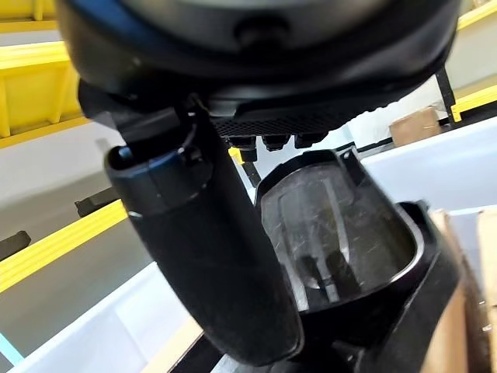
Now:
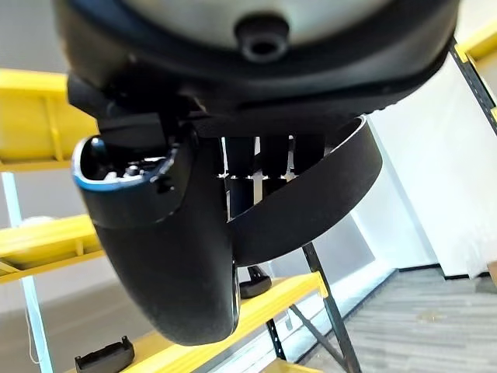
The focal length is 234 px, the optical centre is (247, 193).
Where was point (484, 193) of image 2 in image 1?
hidden
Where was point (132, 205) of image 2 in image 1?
on the gripper
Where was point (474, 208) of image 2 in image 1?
hidden
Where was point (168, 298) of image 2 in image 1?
on the gripper
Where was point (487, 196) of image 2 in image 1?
hidden
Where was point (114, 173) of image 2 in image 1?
moved
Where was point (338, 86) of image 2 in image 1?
on the gripper
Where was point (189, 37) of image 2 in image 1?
on the gripper
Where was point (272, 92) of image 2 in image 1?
on the gripper
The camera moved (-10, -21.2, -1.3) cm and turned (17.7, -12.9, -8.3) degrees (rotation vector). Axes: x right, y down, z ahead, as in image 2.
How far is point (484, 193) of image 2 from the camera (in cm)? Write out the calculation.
In image 1: hidden, so can't triangulate
Estimated depth ≈ 140.6 cm
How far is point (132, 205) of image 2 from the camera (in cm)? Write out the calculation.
In image 1: it moves with the camera, so can't triangulate
Estimated depth ≈ 5.5 cm
